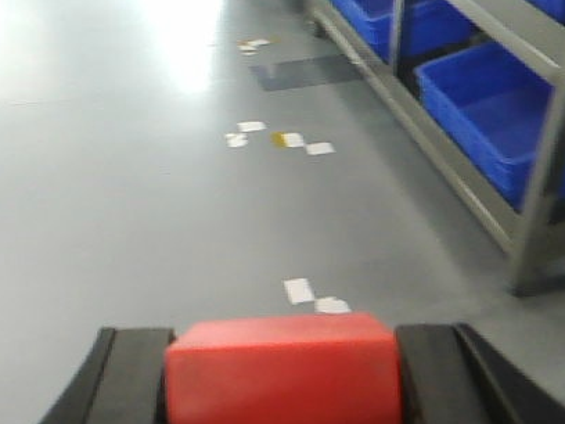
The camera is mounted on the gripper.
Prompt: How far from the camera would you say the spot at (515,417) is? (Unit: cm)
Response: 8.5cm

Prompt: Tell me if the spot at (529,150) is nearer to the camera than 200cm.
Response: Yes

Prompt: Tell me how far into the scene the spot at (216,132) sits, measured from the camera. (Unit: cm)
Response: 194.9cm

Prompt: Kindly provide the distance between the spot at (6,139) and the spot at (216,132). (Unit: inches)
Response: 22.8in

